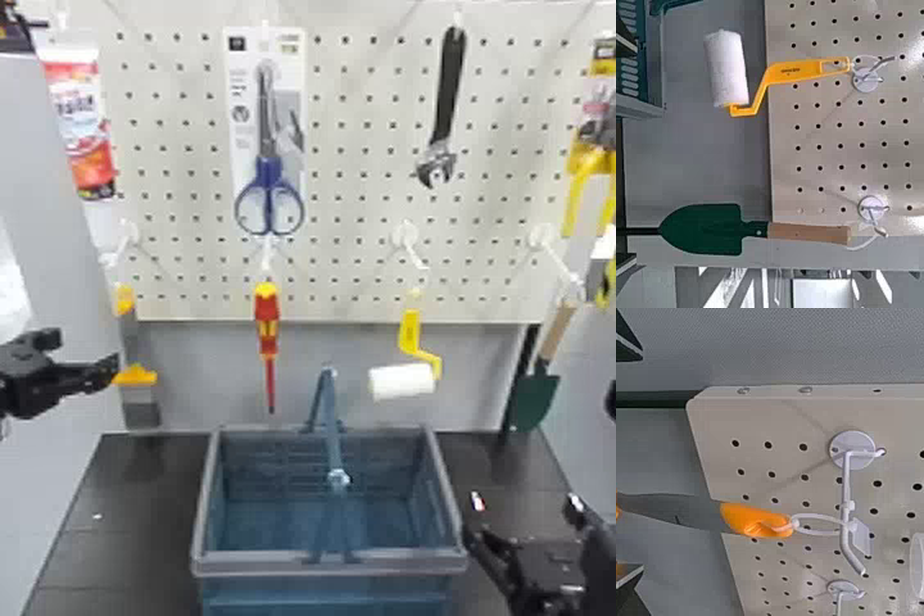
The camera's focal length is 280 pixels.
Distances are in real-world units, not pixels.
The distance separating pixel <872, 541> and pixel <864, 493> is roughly 5.5 cm.
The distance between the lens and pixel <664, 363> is 24.4 cm.
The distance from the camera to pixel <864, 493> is 22.4 cm.
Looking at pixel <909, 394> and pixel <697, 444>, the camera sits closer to pixel <909, 394>.
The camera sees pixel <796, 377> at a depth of 21.8 cm.
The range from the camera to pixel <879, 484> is 21.7 cm.
